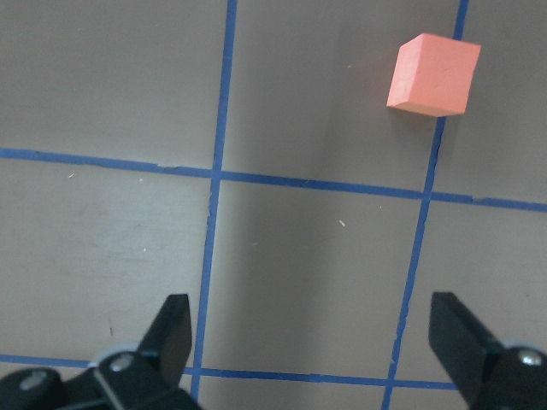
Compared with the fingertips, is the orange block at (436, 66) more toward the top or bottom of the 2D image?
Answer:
top
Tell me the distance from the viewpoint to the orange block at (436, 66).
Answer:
37.4 cm
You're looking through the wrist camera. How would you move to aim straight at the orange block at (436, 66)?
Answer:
12.9 cm to the right and 12.0 cm up
